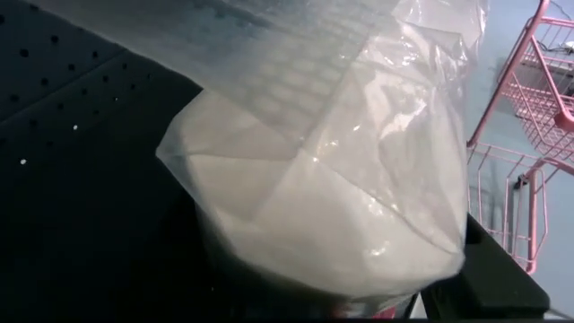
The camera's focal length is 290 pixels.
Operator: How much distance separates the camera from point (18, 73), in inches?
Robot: 8.9 inches.
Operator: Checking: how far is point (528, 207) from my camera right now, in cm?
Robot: 137.3 centimetres.
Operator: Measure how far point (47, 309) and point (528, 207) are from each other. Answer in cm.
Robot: 175.3 centimetres.
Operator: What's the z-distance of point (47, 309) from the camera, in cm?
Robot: 19.1 centimetres.
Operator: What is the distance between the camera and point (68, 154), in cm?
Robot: 26.9 centimetres.
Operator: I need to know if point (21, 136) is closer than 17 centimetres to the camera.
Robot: Nope.
